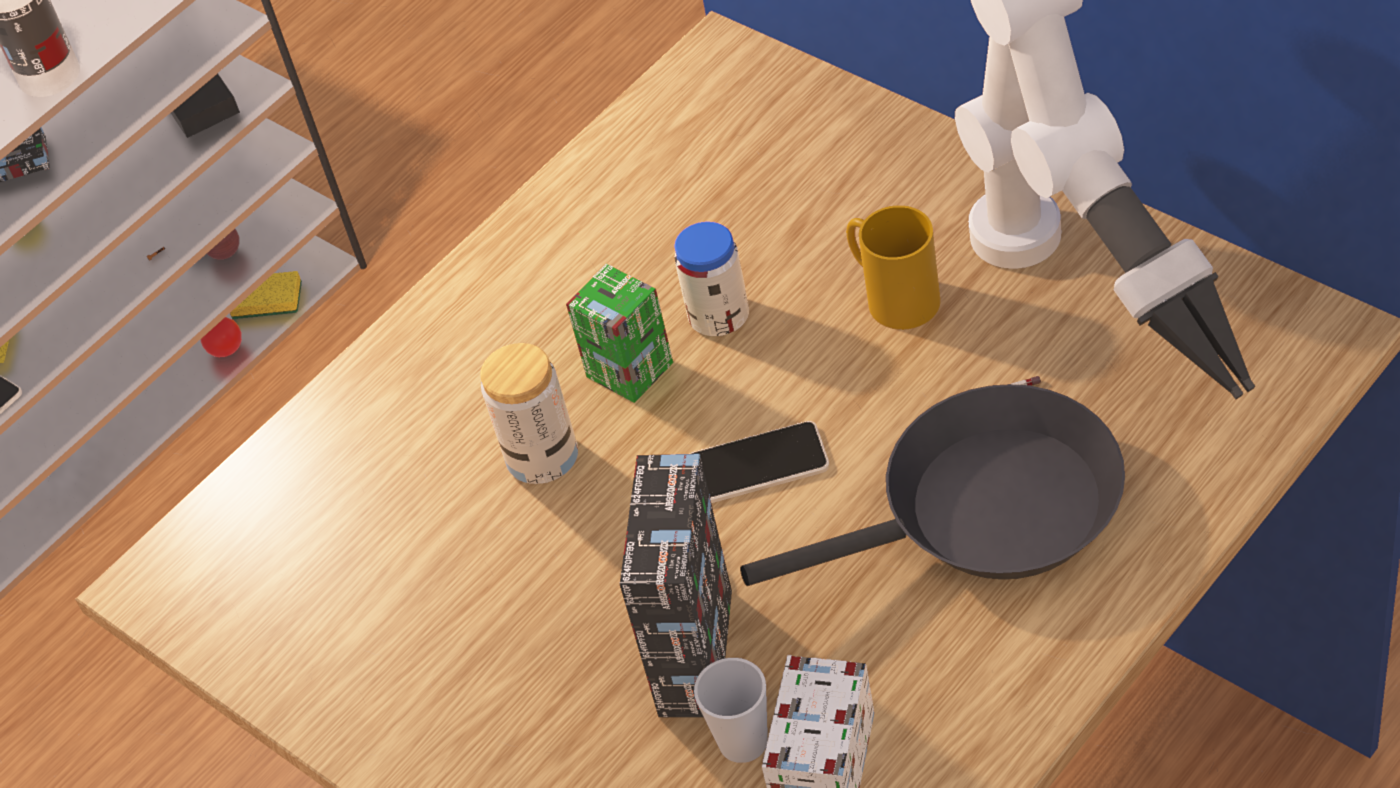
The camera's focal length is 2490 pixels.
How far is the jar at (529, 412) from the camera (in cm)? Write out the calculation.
True size ≈ 7.7 cm
Opposite edges: (493, 425), (564, 401)
Size in the image = √((564 − 493)² + (425 − 401)²) = 75 px
Distance from the camera = focal length × true size ÷ size in the image = 2490 × 7.7 ÷ 75 = 255.6 cm
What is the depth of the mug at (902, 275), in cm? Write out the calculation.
True size ≈ 13.3 cm
Opposite edges: (881, 208), (919, 325)
Size in the image = √((919 − 881)² + (325 − 208)²) = 123 px
Distance from the camera = focal length × true size ÷ size in the image = 2490 × 13.3 ÷ 123 = 269.2 cm
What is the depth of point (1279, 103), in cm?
251.5
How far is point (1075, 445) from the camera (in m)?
2.561
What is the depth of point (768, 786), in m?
2.303
